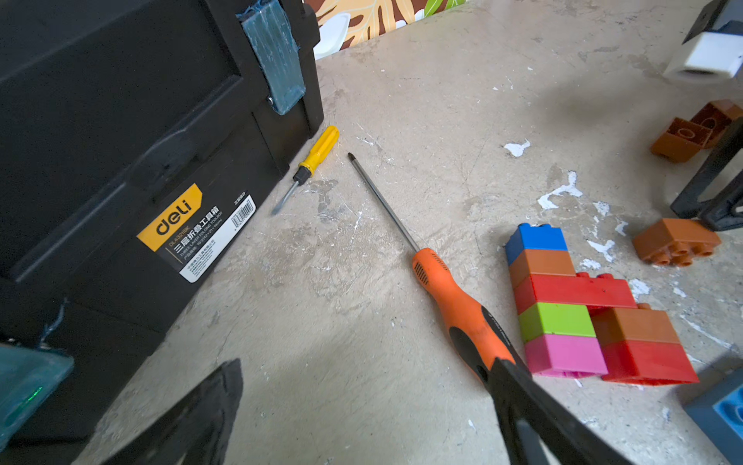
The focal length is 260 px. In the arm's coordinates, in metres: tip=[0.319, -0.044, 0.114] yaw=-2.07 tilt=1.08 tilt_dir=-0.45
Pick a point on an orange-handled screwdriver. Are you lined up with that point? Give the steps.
Orange-handled screwdriver: pixel (454, 305)
Where the gripper would land, going straight down: (382, 397)
Gap right in the image ≈ 0.055 m
Gap up in the image ≈ 0.050 m
Image right, in the arm's axes = (cos(yaw), sin(yaw)) = (cos(-2.07), sin(-2.07)) = (-0.479, -0.878)
Image up, in the arm's axes = (-sin(yaw), cos(yaw)) = (0.878, -0.479)
Move = gap right × image right + gap up × image up = 0.055 × (-0.479, -0.878) + 0.050 × (0.878, -0.479) = (0.018, -0.072) m
Goal = tip + move = (0.319, -0.044) + (0.018, -0.072) = (0.337, -0.116) m
Length of the move = √(0.018² + (-0.072)²) = 0.074 m
Lined up (within 0.02 m)? 0.074 ≥ 0.02, so no
